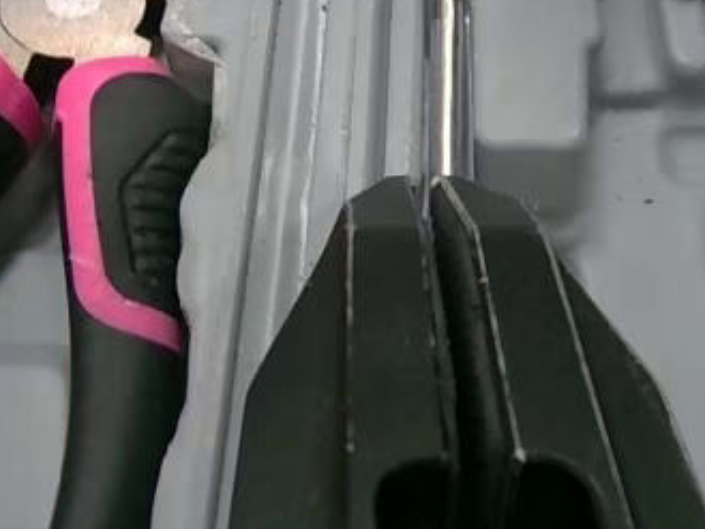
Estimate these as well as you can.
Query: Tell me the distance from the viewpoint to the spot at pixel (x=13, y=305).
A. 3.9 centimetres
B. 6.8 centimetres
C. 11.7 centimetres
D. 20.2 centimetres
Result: C
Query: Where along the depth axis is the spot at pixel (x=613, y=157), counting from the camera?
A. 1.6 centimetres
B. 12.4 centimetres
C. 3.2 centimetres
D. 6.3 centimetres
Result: B
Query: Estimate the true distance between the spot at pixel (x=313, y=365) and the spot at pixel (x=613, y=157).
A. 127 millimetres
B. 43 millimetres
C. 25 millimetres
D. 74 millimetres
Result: D
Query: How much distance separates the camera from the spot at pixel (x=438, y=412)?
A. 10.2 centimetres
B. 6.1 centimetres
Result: B
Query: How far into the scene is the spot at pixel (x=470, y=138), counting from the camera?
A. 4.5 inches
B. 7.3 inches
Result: A
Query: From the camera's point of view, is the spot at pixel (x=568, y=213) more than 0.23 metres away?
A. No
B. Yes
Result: A
